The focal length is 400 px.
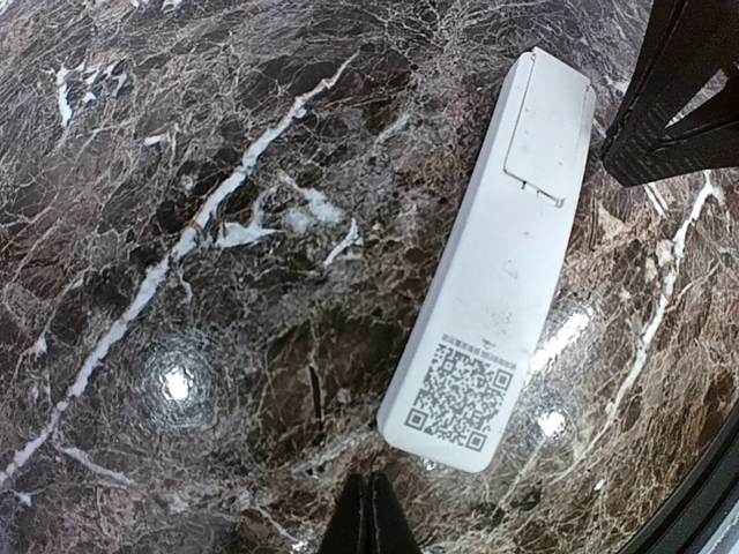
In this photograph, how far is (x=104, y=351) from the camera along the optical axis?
122 millimetres

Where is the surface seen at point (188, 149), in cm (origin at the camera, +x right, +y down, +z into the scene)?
(-6.4, -4.9, 13.4)

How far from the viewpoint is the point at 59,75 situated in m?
0.137

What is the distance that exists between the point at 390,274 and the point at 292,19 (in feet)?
0.390

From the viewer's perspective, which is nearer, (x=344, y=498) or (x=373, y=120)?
(x=344, y=498)

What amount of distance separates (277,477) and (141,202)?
11.0cm

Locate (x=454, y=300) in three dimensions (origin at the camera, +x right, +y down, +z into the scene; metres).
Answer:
(0.027, 0.006, 0.110)

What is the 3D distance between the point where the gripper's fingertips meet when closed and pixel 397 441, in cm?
1.7

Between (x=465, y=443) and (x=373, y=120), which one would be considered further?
(x=373, y=120)

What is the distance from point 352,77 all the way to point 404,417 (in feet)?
0.407

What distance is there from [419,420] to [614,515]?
11.2 centimetres

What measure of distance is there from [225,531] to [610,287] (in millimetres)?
172

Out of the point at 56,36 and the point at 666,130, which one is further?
the point at 56,36

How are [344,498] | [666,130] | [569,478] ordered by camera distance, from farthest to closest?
[569,478]
[666,130]
[344,498]

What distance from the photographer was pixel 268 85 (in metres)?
0.140

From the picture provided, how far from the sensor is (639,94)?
0.309 ft

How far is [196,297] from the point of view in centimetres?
12.7

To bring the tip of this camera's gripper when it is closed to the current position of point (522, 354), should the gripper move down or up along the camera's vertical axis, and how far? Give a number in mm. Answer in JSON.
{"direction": "up", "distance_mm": 31}

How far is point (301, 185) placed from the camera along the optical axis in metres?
0.135

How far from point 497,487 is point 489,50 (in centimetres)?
17.8

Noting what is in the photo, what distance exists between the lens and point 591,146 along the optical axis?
0.145 m

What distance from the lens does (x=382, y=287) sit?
0.131 metres

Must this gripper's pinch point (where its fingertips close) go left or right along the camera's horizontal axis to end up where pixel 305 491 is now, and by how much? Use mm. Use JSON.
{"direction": "left", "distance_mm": 21}

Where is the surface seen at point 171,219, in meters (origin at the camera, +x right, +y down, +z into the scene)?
(-0.068, -0.021, 0.130)

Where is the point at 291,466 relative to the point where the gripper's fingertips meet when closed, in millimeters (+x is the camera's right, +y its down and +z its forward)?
(-25, 9, 29)

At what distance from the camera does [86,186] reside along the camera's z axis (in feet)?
0.427

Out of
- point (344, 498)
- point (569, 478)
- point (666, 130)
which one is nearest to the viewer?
point (344, 498)
